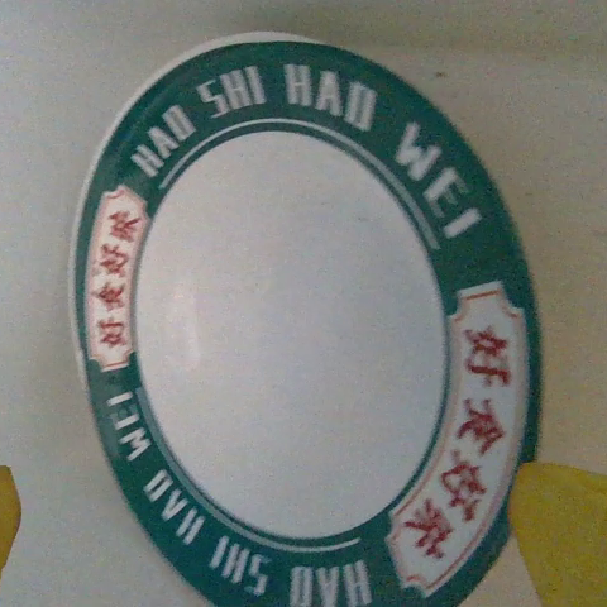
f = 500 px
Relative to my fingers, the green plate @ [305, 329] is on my right.
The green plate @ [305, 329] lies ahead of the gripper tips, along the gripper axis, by 0.082 meters.
